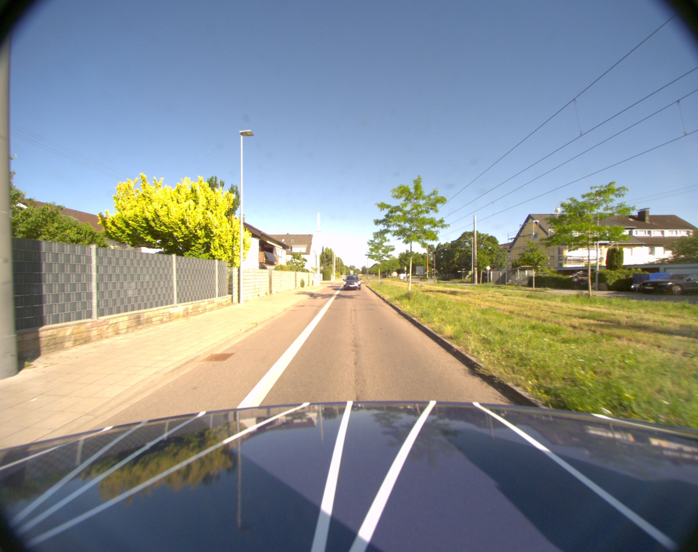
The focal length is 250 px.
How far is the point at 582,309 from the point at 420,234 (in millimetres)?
8072

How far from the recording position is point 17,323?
408 cm

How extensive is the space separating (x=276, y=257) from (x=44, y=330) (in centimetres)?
2887

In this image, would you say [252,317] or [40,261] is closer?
[40,261]

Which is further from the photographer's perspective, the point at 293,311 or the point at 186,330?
the point at 293,311

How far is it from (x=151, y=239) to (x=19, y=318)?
9456 millimetres

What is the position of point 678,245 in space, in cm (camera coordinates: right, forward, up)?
(3954, 2954, 400)

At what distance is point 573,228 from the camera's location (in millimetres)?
13102

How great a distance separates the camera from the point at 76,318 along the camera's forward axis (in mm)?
5160

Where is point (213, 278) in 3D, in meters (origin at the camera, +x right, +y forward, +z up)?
(-5.78, 10.32, 0.03)

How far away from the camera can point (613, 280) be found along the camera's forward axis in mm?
22217

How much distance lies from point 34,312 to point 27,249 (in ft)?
3.81

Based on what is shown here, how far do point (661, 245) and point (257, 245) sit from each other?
2226 inches

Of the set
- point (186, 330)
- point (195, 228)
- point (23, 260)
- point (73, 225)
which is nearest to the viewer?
point (23, 260)

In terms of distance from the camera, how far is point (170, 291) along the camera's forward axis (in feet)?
25.9

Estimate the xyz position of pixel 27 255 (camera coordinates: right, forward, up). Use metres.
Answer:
(-5.78, 4.40, 0.42)

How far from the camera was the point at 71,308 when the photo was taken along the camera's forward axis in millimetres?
5113

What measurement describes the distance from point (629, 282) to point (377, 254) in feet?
75.3

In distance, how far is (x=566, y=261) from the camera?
115 ft

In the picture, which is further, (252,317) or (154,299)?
(252,317)

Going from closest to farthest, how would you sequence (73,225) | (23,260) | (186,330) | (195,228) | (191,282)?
(23,260) < (186,330) < (191,282) < (195,228) < (73,225)

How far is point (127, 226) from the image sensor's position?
39.3 feet

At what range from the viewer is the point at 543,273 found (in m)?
30.7
